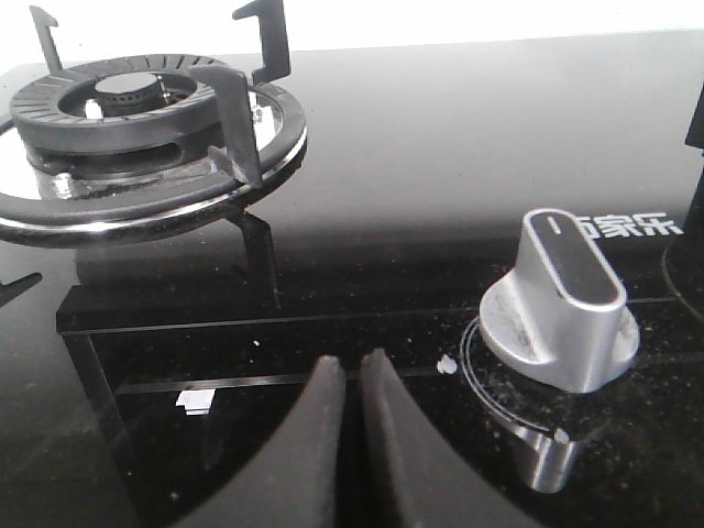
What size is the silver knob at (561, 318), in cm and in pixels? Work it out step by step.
True span ≈ 3.8 cm
Endpoints: (532, 377), (598, 249)
Span in the image = √((598 - 532)² + (377 - 249)²) = 144 px
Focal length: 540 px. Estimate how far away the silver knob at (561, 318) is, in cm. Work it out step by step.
Distance from the camera = focal length × true span / span in the image = 540 × 3.8 / 144 = 14.2 cm
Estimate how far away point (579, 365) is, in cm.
13.6
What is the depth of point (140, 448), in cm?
14.9
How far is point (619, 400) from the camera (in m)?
0.153
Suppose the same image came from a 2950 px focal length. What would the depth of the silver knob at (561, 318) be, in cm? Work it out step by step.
Distance from the camera = focal length × true span / span in the image = 2950 × 3.8 / 144 = 77.8 cm
